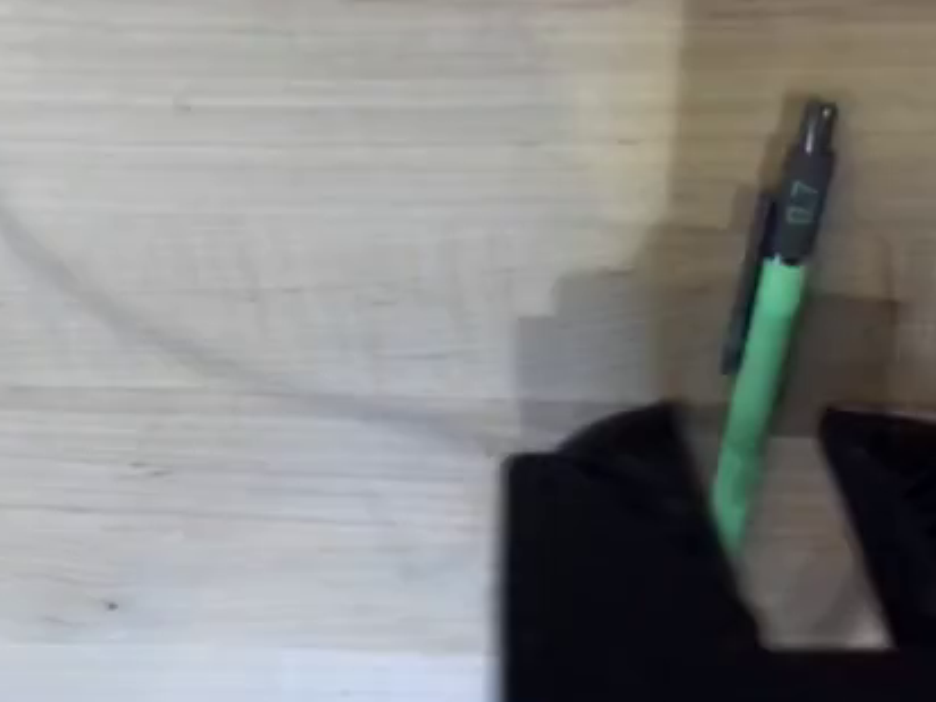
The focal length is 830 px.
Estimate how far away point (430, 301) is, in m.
0.194
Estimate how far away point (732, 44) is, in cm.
16.6
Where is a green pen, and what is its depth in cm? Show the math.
Location: (791, 210)
Edges: (732, 319), (792, 333)
Apparent span = sqrt((792 - 732)**2 + (333 - 319)**2) = 62 px
Actual span ~ 1.4 cm
Depth = focal length * actual span / apparent span = 830 * 1.4 / 62 = 18.7 cm
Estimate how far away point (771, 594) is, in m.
0.238
